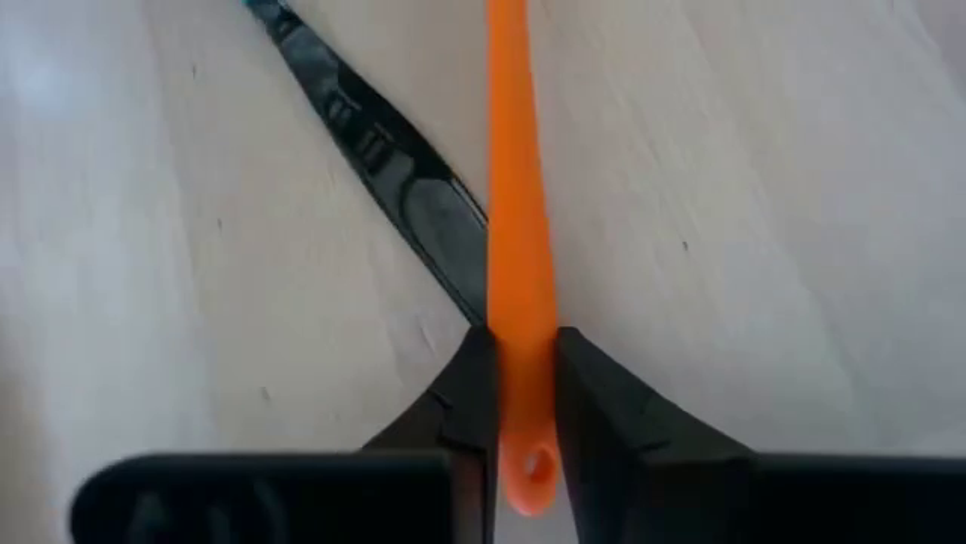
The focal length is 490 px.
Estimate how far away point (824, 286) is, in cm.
9.0
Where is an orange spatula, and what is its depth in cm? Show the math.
Position in the image: (521, 302)
Edge pixels: (488, 258), (550, 256)
Span in the image = √((550 - 488)² + (258 - 256)²) = 62 px
True span ≈ 1.2 cm
Depth = focal length × true span / span in the image = 490 × 1.2 / 62 = 9.5 cm
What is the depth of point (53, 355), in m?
0.110
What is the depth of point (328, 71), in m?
0.108
